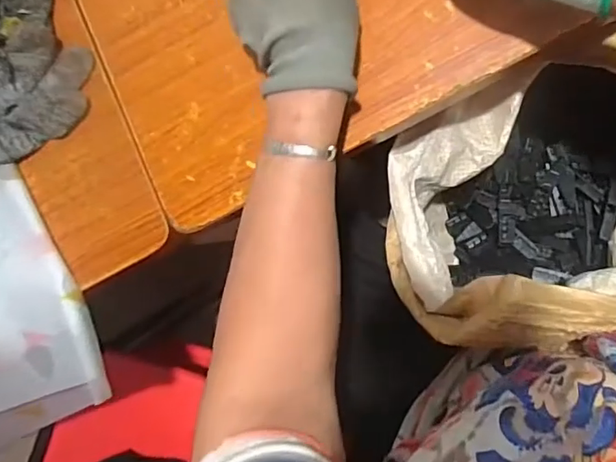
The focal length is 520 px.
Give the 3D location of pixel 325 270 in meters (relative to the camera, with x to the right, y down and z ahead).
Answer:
(0.015, 0.025, 0.359)

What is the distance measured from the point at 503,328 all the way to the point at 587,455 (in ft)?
0.374

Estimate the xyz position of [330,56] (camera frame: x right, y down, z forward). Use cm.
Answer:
(1.7, -11.7, 33.7)

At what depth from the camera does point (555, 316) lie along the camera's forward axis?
320 millimetres

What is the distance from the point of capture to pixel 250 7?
0.347m

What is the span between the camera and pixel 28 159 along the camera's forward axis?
0.493 meters

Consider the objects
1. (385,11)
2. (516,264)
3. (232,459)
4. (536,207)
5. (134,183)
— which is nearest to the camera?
(232,459)

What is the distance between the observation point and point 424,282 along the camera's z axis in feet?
1.410

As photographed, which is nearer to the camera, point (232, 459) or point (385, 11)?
point (232, 459)

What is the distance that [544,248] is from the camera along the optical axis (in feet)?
1.721

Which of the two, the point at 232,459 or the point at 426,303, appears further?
the point at 426,303

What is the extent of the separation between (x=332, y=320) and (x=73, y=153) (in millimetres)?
276

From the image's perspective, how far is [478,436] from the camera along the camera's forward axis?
0.903 feet

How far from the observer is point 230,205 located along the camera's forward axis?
1.419 feet

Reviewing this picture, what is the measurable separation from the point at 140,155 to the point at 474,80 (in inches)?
11.00

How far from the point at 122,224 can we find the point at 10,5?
215 millimetres

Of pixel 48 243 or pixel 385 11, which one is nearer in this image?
pixel 385 11

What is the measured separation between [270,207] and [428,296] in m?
0.157

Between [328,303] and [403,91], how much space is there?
16.9cm

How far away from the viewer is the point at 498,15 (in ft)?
1.192

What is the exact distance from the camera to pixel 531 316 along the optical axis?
330 millimetres

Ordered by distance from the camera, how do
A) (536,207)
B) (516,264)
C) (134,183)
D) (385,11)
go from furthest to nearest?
(516,264) > (536,207) > (134,183) > (385,11)

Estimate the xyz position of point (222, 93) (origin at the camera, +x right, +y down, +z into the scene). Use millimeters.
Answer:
(-67, -116, 435)
